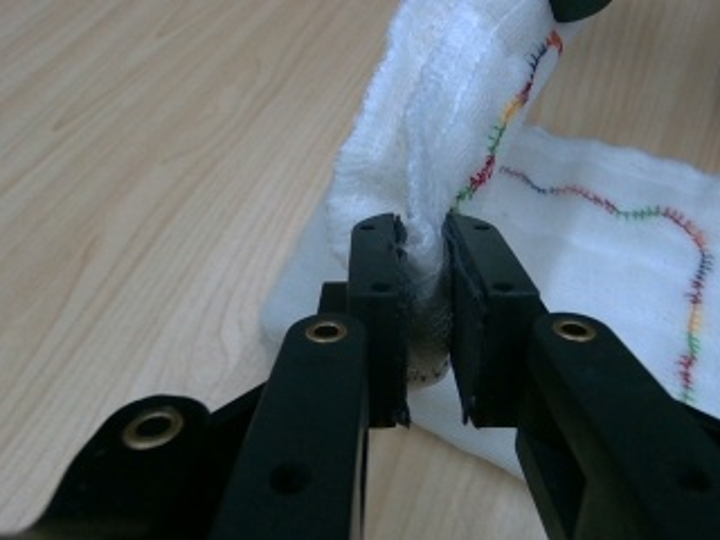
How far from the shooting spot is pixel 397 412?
0.085 meters

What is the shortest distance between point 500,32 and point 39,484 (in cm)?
18.5

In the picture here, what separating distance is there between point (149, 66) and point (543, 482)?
266mm

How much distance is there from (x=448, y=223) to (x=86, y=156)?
0.637 ft

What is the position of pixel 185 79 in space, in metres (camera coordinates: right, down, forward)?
(-0.087, -0.095, 0.248)

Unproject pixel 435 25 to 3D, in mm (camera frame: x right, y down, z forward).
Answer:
(17, -54, 107)

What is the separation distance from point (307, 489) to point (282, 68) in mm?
236

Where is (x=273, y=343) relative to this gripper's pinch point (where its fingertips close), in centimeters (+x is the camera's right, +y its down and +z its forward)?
(-4.7, 1.9, 6.2)

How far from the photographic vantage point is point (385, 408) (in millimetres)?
84

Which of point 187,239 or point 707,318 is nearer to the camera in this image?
point 707,318

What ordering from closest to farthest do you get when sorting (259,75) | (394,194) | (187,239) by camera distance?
1. (394,194)
2. (187,239)
3. (259,75)

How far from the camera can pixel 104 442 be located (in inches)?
2.32

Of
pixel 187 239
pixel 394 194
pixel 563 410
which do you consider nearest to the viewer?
pixel 563 410

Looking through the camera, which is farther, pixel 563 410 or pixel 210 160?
pixel 210 160

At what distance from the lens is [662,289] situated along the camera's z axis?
0.563 ft

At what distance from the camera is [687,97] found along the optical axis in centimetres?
21.9

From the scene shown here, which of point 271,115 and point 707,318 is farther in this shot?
point 271,115

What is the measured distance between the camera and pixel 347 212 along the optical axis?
0.337 feet

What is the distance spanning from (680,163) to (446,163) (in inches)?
6.16

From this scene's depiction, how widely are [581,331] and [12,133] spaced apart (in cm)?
26.7

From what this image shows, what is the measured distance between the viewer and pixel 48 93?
25.0 centimetres

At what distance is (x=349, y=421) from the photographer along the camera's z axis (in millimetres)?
59

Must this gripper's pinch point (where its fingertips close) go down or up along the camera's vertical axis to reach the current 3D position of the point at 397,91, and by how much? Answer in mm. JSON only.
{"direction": "up", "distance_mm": 45}

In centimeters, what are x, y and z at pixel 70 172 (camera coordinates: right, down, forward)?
(-12.8, -4.3, 22.1)

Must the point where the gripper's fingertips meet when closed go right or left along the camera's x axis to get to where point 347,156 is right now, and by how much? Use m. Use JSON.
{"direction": "left", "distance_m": 0.019}

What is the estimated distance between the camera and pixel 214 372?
170mm

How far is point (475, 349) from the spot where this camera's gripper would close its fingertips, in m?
0.030
